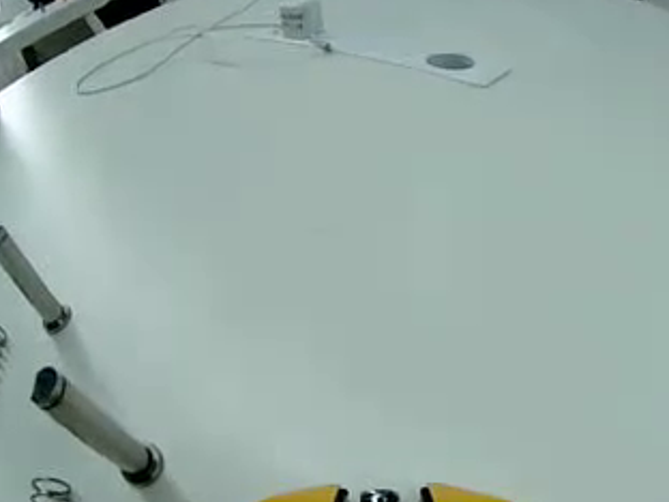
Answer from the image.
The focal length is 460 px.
Do you think pixel 522,350 or pixel 453,500 is closer to the camera?
pixel 453,500

Do you think pixel 286,76 or pixel 26,359 is closer to the camera?
pixel 26,359

Do you think pixel 552,112 or pixel 320,224 is closer to the camera?
pixel 320,224

How distant is pixel 320,224 from pixel 37,419 (cm)?
15.9

Looking at this photo, what's the depth of pixel 37,419 (cm)?
15.3

